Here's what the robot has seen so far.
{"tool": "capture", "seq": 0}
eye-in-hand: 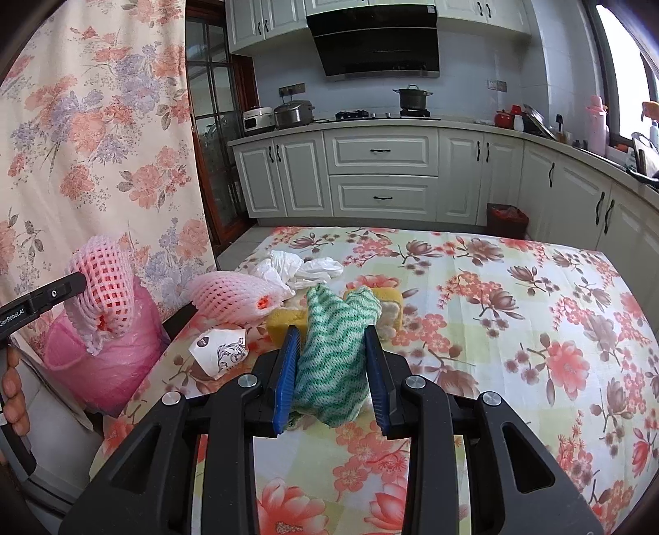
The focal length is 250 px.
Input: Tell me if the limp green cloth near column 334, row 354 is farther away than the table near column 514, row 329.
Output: no
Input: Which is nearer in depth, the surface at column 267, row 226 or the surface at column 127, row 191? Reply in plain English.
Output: Depth-wise, of the surface at column 267, row 226 and the surface at column 127, row 191, the nearer is the surface at column 127, row 191.
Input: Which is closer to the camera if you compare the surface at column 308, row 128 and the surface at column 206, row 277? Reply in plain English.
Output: Looking at the surface at column 308, row 128 and the surface at column 206, row 277, the camera sits closer to the surface at column 206, row 277.
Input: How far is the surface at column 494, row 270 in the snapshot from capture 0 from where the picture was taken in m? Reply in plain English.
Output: From where the picture was taken, the surface at column 494, row 270 in the snapshot from capture 0 is about 0.35 meters away.
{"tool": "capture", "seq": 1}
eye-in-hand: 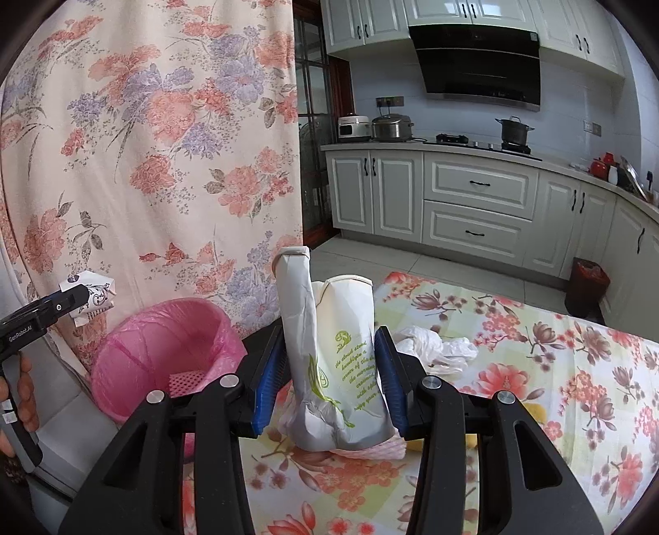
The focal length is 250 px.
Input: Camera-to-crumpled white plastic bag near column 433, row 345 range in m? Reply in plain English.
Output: Looking through the camera, the crumpled white plastic bag near column 433, row 345 is about 0.27 meters away.
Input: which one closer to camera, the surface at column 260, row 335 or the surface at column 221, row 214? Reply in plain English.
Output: Looking at the surface at column 260, row 335 and the surface at column 221, row 214, what sits nearer the lens is the surface at column 221, row 214.
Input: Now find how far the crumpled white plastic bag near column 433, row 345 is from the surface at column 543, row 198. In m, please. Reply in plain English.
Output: distance from the surface at column 543, row 198 to the crumpled white plastic bag near column 433, row 345 is roughly 1.42 meters
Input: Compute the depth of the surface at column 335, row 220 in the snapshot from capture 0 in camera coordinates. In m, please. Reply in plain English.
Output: Measured from the camera, the surface at column 335, row 220 in the snapshot from capture 0 is 1.84 meters away.
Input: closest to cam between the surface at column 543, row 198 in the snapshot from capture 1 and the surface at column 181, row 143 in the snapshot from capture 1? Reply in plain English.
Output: The surface at column 543, row 198 in the snapshot from capture 1 and the surface at column 181, row 143 in the snapshot from capture 1 differ in depth, and the closer of them is the surface at column 181, row 143 in the snapshot from capture 1.
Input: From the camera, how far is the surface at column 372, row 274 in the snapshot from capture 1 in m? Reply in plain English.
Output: The depth of the surface at column 372, row 274 in the snapshot from capture 1 is 1.62 meters.
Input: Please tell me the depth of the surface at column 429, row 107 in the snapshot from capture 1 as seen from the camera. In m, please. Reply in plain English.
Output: From the lens, the surface at column 429, row 107 in the snapshot from capture 1 is about 1.59 meters away.
